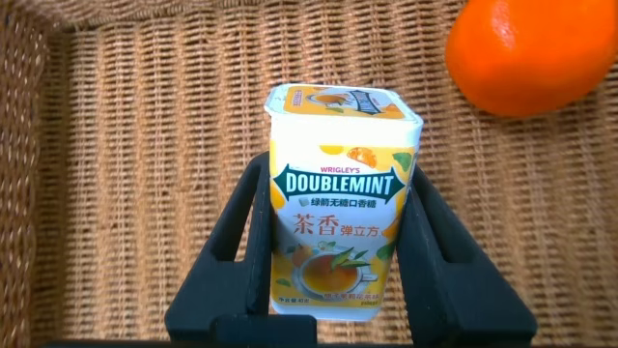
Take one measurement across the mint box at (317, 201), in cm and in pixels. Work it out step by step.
Actual size ~ 4.6 cm
Endpoints: (271, 199), (403, 207)
Apparent size = sqrt((403 - 271)**2 + (207 - 199)**2) = 132 px
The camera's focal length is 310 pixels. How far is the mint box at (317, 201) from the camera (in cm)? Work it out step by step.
Depth = focal length * actual size / apparent size = 310 * 4.6 / 132 = 10.8 cm
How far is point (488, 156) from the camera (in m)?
0.189
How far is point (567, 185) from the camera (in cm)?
18.2
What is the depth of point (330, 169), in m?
0.102
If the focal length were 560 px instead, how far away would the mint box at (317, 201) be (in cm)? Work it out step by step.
Depth = focal length * actual size / apparent size = 560 * 4.6 / 132 = 19.5 cm
